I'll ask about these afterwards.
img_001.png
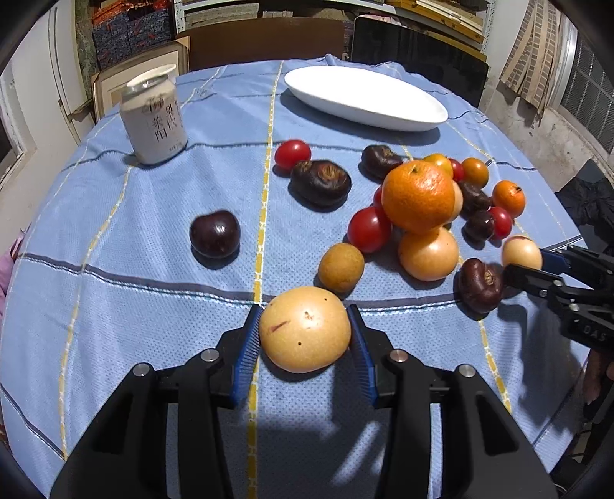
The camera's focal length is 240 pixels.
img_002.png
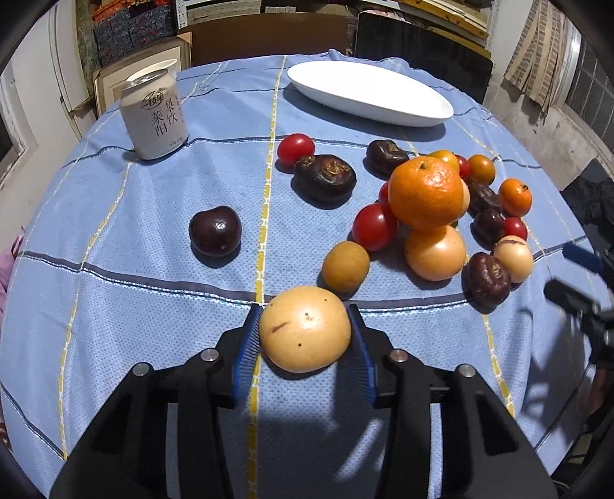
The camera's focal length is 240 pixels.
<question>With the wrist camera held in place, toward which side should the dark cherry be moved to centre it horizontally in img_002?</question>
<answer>Right</answer>
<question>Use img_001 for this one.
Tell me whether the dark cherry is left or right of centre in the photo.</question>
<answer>Left</answer>
